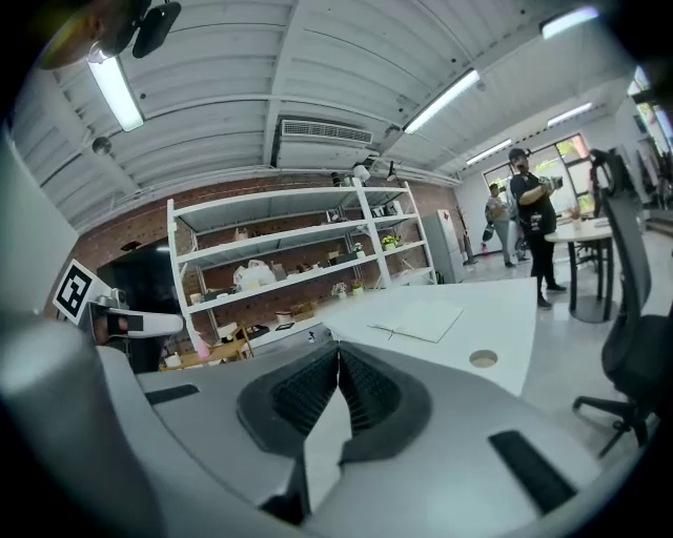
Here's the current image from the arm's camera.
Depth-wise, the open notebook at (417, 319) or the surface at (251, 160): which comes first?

The open notebook at (417, 319)

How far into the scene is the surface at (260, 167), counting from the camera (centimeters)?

189.1 cm

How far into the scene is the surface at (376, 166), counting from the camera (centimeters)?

259.0 cm

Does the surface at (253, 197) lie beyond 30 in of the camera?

Yep

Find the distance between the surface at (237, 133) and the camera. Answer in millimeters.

1416 mm

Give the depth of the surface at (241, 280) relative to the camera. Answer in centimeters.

121.9 cm

